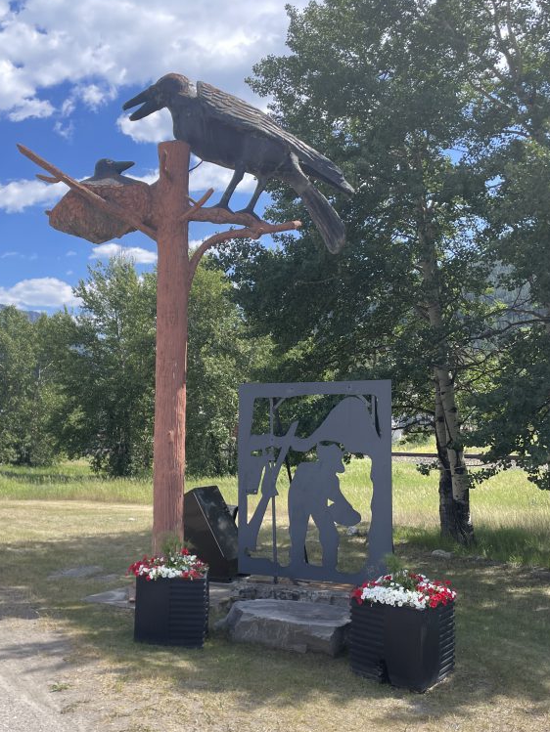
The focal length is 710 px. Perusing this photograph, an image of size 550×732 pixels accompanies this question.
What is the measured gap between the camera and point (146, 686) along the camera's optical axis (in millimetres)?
5726

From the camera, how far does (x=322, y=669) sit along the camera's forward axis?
21.3 ft

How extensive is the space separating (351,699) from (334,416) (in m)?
3.72

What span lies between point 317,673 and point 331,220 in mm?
5395

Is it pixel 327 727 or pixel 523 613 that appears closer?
pixel 327 727

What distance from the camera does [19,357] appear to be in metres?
45.4

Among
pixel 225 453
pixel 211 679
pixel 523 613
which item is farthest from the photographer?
pixel 225 453

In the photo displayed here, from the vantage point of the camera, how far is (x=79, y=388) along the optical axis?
110 ft

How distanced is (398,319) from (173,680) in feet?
32.4

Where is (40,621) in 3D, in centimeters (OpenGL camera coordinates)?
(-261, -284, -771)

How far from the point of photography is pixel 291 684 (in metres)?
6.01

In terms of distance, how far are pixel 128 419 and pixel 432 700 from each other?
29.4m

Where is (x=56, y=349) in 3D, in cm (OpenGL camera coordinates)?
(-1065, 81, -3427)

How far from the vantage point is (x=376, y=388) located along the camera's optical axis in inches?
341

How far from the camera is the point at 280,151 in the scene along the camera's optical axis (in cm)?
889

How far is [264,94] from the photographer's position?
1565cm

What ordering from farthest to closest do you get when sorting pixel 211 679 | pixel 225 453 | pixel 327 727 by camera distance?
pixel 225 453 → pixel 211 679 → pixel 327 727

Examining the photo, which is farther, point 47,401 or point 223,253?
point 47,401

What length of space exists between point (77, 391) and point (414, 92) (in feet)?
81.6

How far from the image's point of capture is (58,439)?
3522 centimetres

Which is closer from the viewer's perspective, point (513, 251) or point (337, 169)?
point (337, 169)

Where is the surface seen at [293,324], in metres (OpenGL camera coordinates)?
(0.34, 0.79, -13.95)

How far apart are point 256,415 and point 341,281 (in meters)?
3.39
